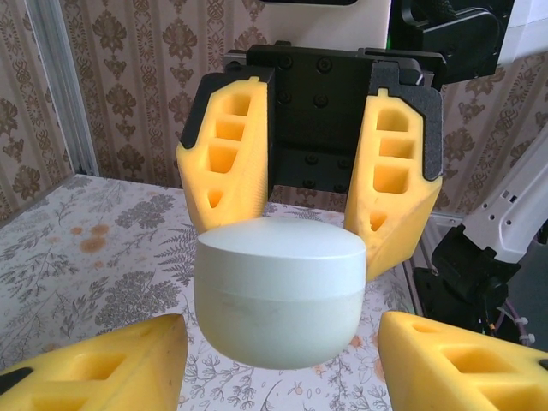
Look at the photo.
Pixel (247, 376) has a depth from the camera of 396 mm.
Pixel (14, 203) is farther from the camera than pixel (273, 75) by 509 mm.
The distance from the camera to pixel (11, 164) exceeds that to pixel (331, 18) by 490 mm.
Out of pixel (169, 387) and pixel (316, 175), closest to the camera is pixel (169, 387).
